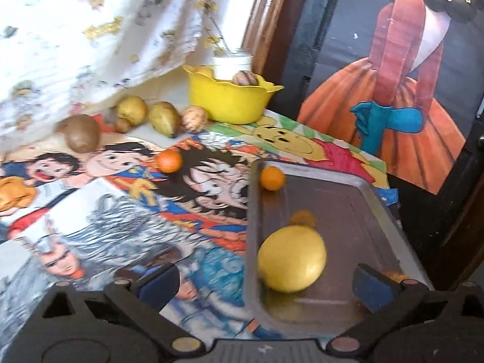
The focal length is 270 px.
8 centimeters of clearance, enough for the big smooth yellow fruit near column 292, row 255? Return a boolean. true
Which is at less depth: the printed cloth near column 69, row 26 or the glossy cartoon poster near column 410, row 49? Answer in a sentence. Between the printed cloth near column 69, row 26 and the glossy cartoon poster near column 410, row 49, the one that comes first in depth is the printed cloth.
Any idea how far the scalloped yellow plastic bowl near column 227, row 102 is from the big smooth yellow fruit near column 292, row 255? Answer in a sentence. Measured in 3D, the distance from the scalloped yellow plastic bowl near column 227, row 102 to the big smooth yellow fruit near column 292, row 255 is 38.5 centimeters.
For the big smooth yellow fruit near column 292, row 255 and the brown fruit near column 81, row 130, which is farther from the camera? Answer in a sentence. Out of the big smooth yellow fruit near column 292, row 255 and the brown fruit near column 81, row 130, the one further from the camera is the brown fruit.
